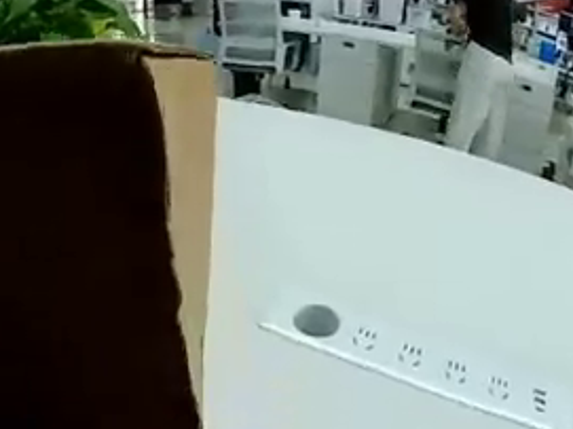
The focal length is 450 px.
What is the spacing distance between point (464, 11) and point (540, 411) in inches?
94.19

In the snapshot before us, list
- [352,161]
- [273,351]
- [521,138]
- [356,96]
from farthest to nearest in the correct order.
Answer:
[356,96] > [521,138] > [352,161] > [273,351]

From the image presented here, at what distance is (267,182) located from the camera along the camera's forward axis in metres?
0.609

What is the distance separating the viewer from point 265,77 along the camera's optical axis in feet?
11.078

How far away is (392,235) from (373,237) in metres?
0.028

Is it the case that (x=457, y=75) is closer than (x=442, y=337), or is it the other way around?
(x=442, y=337)

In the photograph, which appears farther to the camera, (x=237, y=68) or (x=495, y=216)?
(x=237, y=68)

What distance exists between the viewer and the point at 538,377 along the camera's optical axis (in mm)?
336

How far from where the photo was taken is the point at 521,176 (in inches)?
29.61

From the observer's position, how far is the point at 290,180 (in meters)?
0.623

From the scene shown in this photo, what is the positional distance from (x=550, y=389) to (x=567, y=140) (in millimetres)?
2527

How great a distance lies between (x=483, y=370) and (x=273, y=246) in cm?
24.8

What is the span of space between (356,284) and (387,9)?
5.071 metres

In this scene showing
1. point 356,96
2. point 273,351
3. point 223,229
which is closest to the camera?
point 273,351

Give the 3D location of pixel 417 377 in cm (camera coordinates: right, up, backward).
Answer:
(10.9, -12.5, -33.0)

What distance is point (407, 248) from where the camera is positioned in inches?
19.47

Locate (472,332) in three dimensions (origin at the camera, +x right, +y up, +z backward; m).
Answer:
(0.178, -0.104, -0.381)

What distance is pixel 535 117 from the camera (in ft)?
7.885

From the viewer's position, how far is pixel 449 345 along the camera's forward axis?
1.194 feet

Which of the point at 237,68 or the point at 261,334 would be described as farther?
the point at 237,68

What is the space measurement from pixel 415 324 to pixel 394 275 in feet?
0.239

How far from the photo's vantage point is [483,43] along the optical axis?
2.164m

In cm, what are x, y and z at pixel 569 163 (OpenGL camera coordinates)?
(159.0, 31.7, -210.6)
